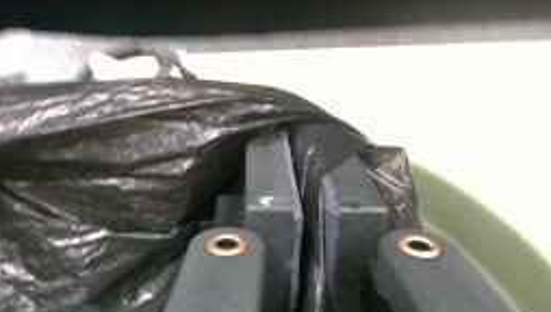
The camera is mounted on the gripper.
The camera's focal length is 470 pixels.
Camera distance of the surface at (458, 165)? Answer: Approximately 43.1 cm
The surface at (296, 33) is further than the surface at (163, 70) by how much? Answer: Approximately 100.3 cm
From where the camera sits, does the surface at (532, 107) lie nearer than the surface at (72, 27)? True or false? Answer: True
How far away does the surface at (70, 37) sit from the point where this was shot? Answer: Approximately 129.8 cm
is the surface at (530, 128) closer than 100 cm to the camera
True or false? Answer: True
